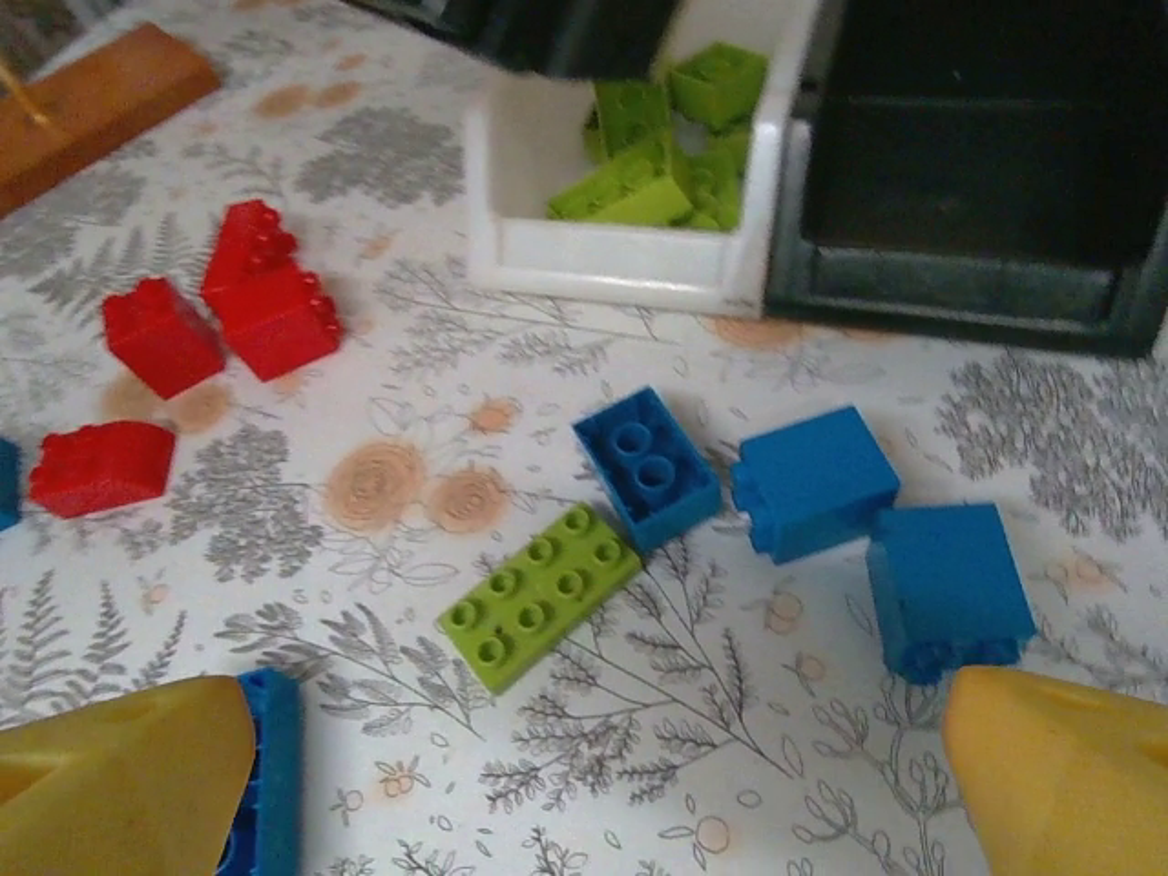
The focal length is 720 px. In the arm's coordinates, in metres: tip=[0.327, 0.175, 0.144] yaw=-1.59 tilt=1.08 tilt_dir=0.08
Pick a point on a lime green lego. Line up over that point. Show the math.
Lime green lego: at (517, 615)
Going straight down, the gripper lands at: (683, 837)
Gap right in the image ≈ -0.046 m
Gap up in the image ≈ 0.062 m
Image right, in the arm's axes = (cos(yaw), sin(yaw)) = (cos(-1.59), sin(-1.59)) = (-0.019, -1.000)
Image up, in the arm's axes = (-sin(yaw), cos(yaw)) = (1.000, -0.019)
Move = gap right · image right + gap up · image up = -0.046 · (-0.019, -1.000) + 0.062 · (1.000, -0.019) = (0.063, 0.045) m
Target = tip + move = (0.327, 0.175) + (0.063, 0.045) = (0.390, 0.220) m
Length of the move = √(0.063² + 0.045²) = 0.077 m
Lined up before moving (within 0.02 m)? 0.077 ≥ 0.02, so no
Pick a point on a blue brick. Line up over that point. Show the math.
Blue brick: at (663, 488)
Going straight down, the gripper lands at: (683, 837)
Gap right in the image ≈ 0.004 m
Gap up in the image ≈ 0.098 m
Image right, in the arm's axes = (cos(yaw), sin(yaw)) = (cos(-1.59), sin(-1.59)) = (-0.019, -1.000)
Image up, in the arm's axes = (-sin(yaw), cos(yaw)) = (1.000, -0.019)
Move = gap right · image right + gap up · image up = 0.004 · (-0.019, -1.000) + 0.098 · (1.000, -0.019) = (0.098, -0.006) m
Target = tip + move = (0.327, 0.175) + (0.098, -0.006) = (0.425, 0.169) m
Length of the move = √(0.098² + (-0.006)²) = 0.098 m
Lined up before moving (within 0.02 m)? 0.098 ≥ 0.02, so no
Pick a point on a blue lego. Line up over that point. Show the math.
Blue lego: at (942, 573)
Going straight down, the gripper lands at: (683, 837)
Gap right in the image ≈ 0.077 m
Gap up in the image ≈ 0.055 m
Image right, in the arm's axes = (cos(yaw), sin(yaw)) = (cos(-1.59), sin(-1.59)) = (-0.019, -1.000)
Image up, in the arm's axes = (-sin(yaw), cos(yaw)) = (1.000, -0.019)
Move = gap right · image right + gap up · image up = 0.077 · (-0.019, -1.000) + 0.055 · (1.000, -0.019) = (0.054, -0.078) m
Target = tip + move = (0.327, 0.175) + (0.054, -0.078) = (0.381, 0.097) m
Length of the move = √(0.054² + (-0.078)²) = 0.095 m
Lined up before moving (within 0.02 m)? 0.095 ≥ 0.02, so no
